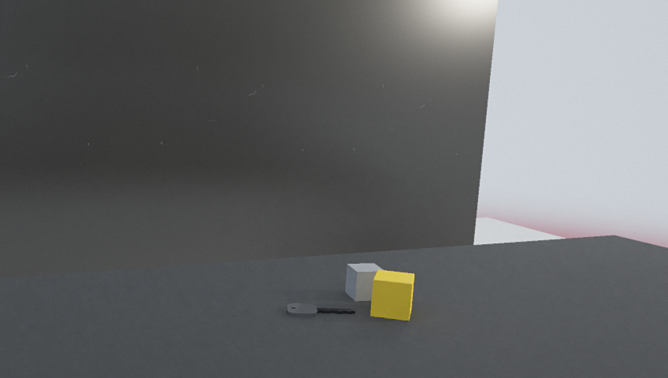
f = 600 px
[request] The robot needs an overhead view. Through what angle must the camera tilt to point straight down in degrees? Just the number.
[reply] 82
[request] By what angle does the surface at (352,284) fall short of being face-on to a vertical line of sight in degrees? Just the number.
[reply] 90
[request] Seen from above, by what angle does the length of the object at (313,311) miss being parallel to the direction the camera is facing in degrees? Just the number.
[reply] 84
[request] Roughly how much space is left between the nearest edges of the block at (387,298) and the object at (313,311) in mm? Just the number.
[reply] 13
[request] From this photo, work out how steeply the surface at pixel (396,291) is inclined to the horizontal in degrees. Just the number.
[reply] 90
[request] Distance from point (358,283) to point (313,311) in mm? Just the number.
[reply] 59
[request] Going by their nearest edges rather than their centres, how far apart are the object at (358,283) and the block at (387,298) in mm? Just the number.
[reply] 11
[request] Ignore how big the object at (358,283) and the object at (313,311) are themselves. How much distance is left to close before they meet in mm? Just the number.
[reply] 30
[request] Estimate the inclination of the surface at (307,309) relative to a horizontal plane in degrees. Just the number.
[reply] 1
